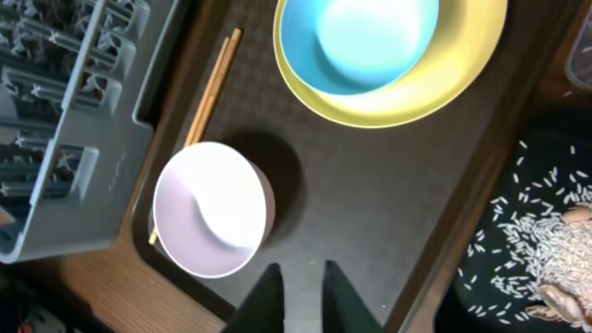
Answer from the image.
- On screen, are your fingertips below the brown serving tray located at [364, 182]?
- Yes.
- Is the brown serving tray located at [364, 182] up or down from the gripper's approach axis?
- Down.
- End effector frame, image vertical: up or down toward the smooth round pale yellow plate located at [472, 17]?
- Up.
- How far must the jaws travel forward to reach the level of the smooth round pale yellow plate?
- 20.3 centimetres.
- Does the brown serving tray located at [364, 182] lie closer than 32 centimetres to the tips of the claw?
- Yes.
